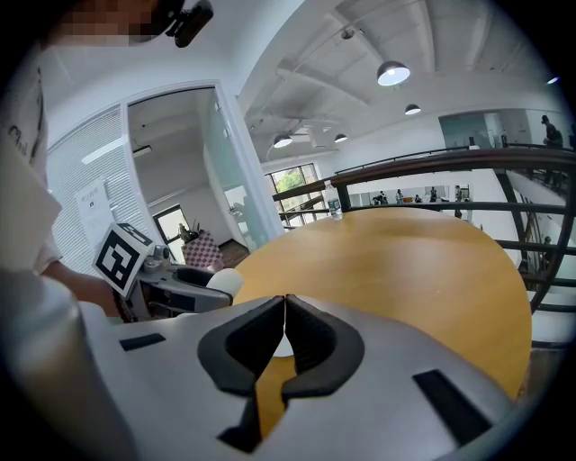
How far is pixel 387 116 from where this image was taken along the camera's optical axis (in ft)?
12.505

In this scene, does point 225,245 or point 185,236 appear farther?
point 225,245

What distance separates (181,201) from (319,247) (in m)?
4.166

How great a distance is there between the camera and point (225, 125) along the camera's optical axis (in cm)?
113.0

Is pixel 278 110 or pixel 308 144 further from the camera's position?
pixel 308 144

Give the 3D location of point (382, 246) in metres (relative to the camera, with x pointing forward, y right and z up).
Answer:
(0.382, 0.307, -0.069)

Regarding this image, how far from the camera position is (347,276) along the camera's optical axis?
1.083ft

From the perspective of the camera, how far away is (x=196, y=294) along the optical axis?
0.433 feet

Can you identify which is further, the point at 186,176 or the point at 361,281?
the point at 186,176

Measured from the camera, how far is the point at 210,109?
1237 mm

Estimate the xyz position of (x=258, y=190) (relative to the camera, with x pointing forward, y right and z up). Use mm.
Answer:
(1324, -286, 349)

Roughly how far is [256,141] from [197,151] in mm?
1985

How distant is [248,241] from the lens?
2.108 m

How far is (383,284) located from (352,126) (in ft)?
24.138

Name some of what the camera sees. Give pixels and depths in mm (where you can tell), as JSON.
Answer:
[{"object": "clear water bottle", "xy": [333, 201]}, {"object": "block", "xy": [226, 282], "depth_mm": 177}]

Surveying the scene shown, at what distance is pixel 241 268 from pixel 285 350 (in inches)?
18.31

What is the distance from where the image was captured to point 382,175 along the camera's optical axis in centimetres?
59.0

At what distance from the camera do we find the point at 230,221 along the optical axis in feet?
11.452
